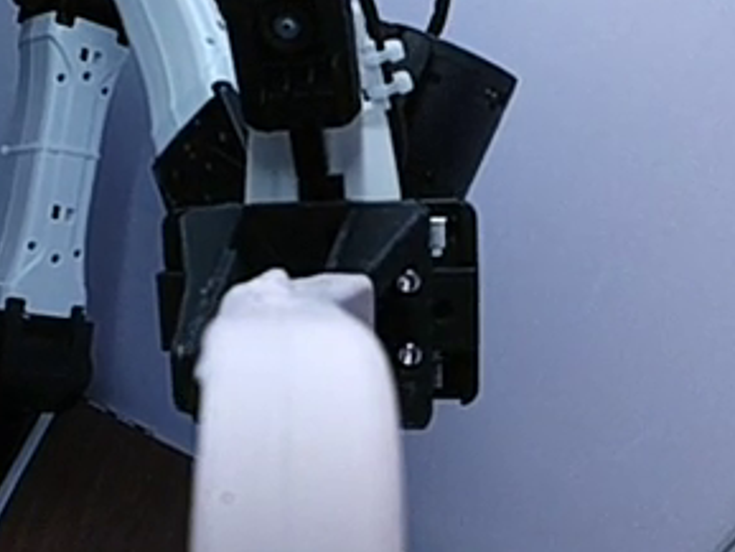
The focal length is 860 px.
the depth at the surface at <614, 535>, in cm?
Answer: 88.9
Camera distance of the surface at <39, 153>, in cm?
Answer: 51.0
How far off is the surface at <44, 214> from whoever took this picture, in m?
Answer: 0.513
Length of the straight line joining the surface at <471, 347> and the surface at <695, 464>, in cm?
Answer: 69.2
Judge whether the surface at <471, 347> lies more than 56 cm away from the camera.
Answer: no
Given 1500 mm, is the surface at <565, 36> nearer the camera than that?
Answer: yes
